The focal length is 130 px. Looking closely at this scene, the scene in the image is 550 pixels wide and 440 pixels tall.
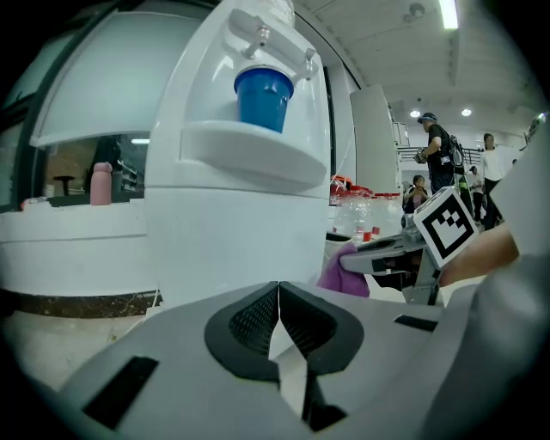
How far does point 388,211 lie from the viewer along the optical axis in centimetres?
79.1

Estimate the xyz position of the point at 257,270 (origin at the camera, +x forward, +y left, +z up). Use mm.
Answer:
(162, 24, -66)

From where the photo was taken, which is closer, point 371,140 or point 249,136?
point 249,136

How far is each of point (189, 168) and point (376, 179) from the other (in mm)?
1499

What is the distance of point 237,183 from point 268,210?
0.051 metres

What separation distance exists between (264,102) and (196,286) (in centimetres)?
20.2

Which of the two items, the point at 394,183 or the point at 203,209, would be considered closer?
the point at 203,209

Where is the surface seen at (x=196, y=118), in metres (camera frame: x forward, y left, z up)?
(0.108, 0.088, 0.113)

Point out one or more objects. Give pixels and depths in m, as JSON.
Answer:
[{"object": "dispenser", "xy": [233, 233], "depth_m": 0.135}, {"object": "cloth", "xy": [342, 272], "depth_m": 0.194}]

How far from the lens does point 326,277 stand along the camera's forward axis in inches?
8.17

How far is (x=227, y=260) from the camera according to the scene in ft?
0.439

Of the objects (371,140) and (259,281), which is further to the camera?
(371,140)

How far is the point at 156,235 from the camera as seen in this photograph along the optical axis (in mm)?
88

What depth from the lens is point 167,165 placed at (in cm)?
8.7

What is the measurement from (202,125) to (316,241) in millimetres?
247

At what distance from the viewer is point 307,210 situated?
0.213 m

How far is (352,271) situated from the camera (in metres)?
0.185

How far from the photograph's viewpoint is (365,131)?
1069 mm
